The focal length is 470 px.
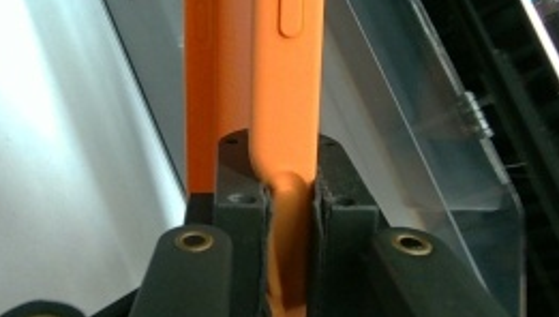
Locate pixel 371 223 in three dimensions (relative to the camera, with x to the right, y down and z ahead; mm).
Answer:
(14, 10, 74)

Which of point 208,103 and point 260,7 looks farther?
point 208,103

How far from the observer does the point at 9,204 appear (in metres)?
0.14

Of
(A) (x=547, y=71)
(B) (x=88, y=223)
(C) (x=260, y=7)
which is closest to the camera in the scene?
(C) (x=260, y=7)

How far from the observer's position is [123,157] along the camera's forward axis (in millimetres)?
179

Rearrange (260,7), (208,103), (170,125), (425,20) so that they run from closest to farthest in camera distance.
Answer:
(260,7)
(208,103)
(170,125)
(425,20)

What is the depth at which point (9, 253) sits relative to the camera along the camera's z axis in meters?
0.13

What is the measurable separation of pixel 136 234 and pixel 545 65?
59.32 inches

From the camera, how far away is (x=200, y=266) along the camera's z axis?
2.45 inches

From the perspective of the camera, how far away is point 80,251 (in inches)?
5.88

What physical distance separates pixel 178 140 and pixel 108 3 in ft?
0.23

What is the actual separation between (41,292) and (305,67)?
110mm

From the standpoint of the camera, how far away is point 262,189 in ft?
0.26

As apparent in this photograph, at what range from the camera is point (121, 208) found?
169 mm

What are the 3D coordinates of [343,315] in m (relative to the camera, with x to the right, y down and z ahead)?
(0.010, 0.025, 0.078)

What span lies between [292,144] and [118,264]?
0.11m

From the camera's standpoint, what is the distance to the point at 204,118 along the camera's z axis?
5.33 inches

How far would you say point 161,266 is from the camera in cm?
6.2

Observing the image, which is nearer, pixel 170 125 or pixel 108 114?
pixel 108 114

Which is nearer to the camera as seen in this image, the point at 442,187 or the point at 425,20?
the point at 425,20

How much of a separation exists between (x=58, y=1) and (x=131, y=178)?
80 mm

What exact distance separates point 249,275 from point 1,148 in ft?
0.35

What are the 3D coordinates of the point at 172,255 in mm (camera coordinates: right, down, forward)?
(-15, 14, 64)
